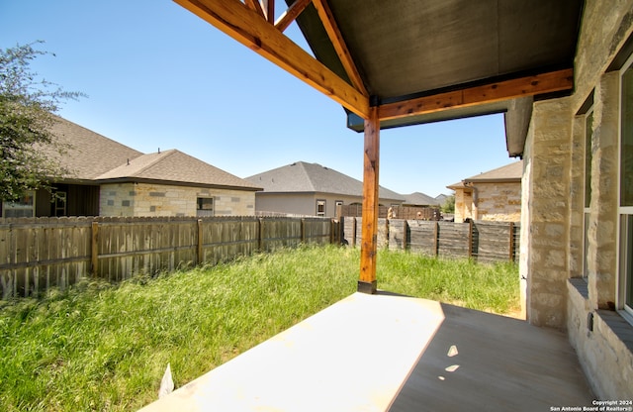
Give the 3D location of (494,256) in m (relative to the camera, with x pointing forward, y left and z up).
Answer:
(7.11, -4.73, -1.33)

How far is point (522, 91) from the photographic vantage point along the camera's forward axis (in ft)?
10.2

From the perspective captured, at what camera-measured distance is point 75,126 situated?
11.9 meters

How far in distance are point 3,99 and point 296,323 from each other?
8426 millimetres

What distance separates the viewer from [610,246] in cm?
176

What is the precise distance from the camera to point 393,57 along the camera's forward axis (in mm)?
3486

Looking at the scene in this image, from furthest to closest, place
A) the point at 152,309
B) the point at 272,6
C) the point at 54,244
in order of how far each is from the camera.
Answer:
the point at 54,244 → the point at 152,309 → the point at 272,6

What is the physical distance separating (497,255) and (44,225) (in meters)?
9.45

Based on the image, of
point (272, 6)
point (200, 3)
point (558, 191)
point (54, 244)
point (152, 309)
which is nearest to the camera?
point (200, 3)

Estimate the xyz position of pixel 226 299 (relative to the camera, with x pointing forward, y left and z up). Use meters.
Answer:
(3.88, 1.32, -1.36)

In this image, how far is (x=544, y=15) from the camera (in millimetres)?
2602

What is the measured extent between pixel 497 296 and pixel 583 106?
3.25 metres

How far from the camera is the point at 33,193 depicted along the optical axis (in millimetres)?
8812

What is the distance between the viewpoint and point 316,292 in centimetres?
435

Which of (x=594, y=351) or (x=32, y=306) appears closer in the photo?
(x=594, y=351)

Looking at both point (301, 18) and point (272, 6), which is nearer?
point (272, 6)

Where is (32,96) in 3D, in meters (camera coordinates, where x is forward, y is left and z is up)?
(6.70, 7.15, 2.75)

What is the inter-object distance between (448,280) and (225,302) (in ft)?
14.1

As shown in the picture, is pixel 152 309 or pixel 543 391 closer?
pixel 543 391

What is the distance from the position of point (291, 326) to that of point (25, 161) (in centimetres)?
794

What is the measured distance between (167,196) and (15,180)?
12.1ft

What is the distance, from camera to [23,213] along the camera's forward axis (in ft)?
28.7

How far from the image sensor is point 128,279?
480 cm
